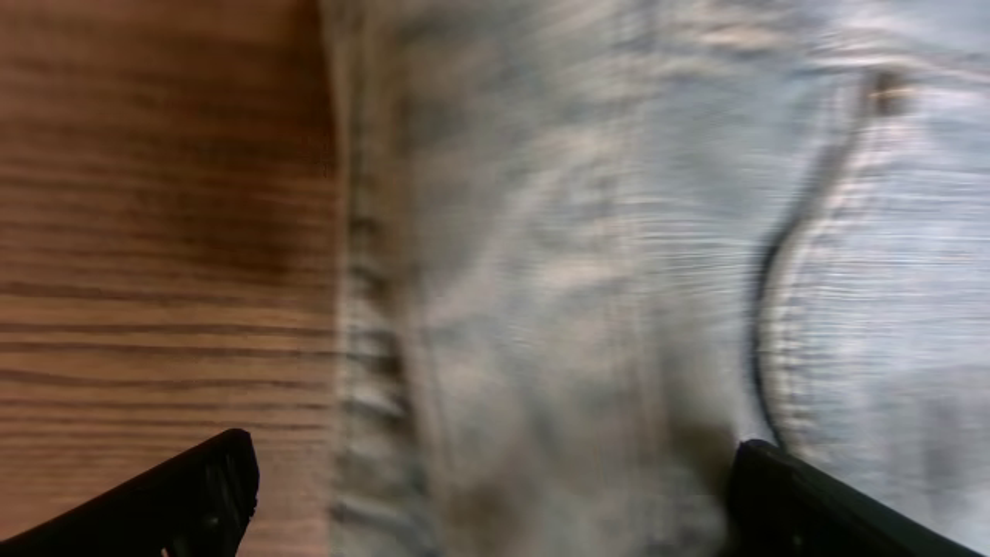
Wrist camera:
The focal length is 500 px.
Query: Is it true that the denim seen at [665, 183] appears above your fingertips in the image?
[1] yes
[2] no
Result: [1]
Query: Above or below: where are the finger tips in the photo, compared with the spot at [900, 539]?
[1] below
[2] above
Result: [2]
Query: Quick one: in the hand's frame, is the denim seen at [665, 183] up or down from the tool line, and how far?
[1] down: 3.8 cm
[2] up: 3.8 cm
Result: [2]
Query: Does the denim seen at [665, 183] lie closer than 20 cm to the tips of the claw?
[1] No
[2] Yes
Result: [2]
